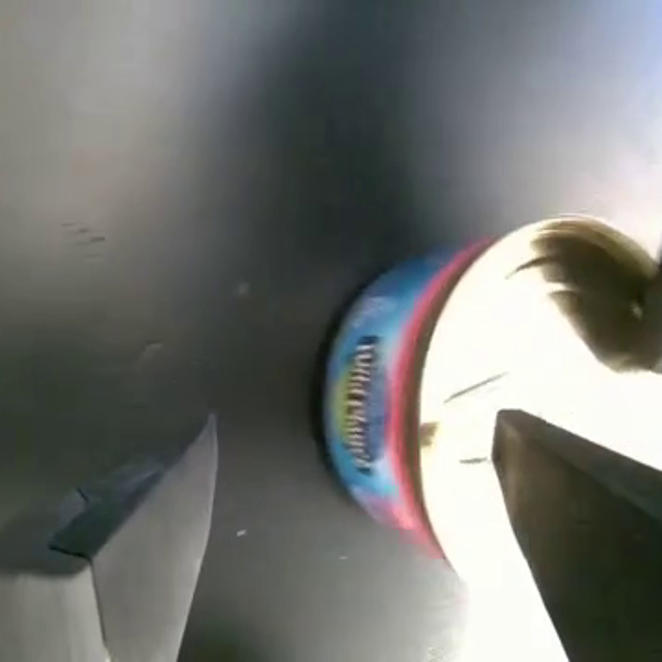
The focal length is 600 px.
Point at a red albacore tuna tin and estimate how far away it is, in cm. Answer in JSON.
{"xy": [490, 330], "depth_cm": 13.3}
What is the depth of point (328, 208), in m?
0.15
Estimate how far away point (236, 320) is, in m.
0.14
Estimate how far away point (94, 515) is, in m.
0.07
